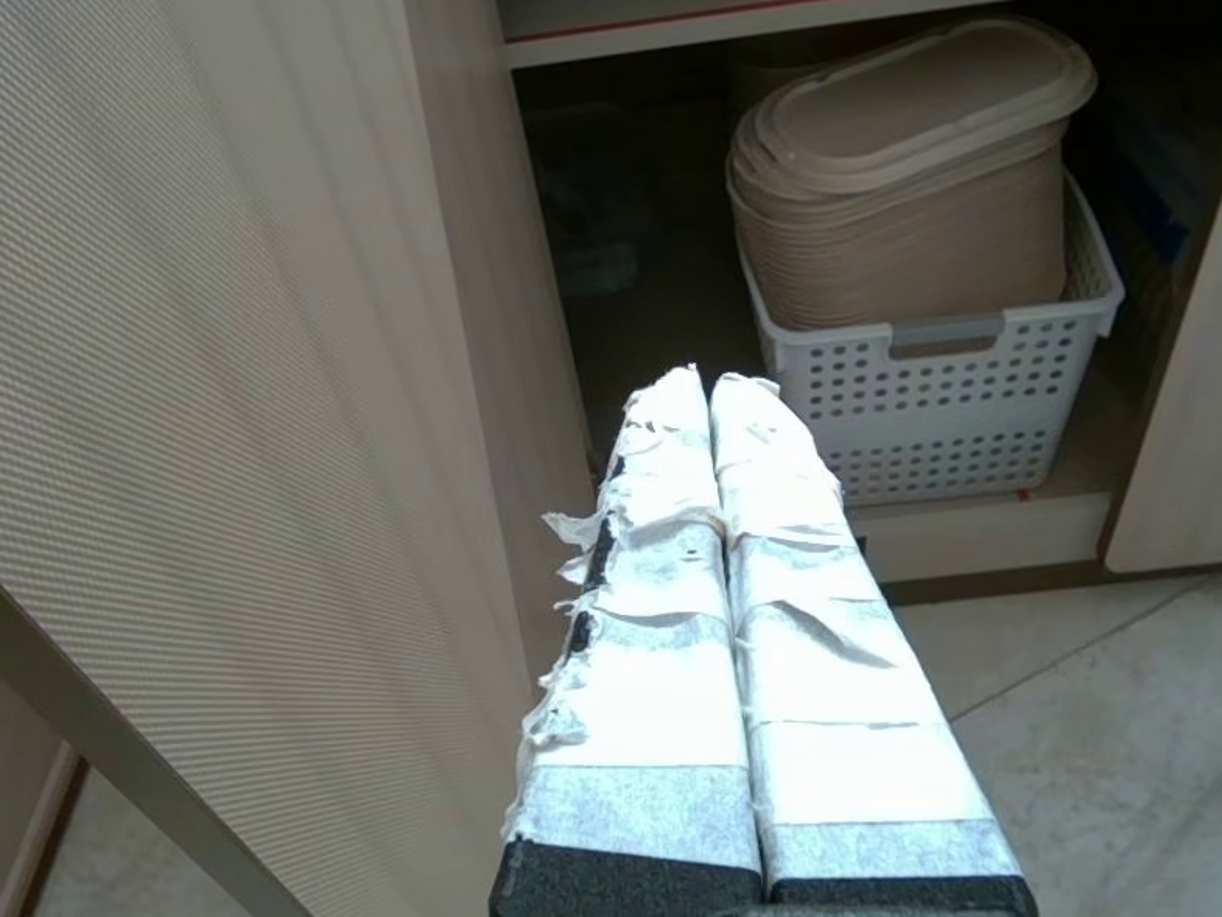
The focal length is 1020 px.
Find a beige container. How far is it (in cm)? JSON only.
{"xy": [894, 168], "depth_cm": 65.2}
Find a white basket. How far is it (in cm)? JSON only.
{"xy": [928, 399], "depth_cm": 77.3}
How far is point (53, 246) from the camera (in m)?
0.231
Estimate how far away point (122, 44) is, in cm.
24.5
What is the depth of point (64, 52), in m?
0.228
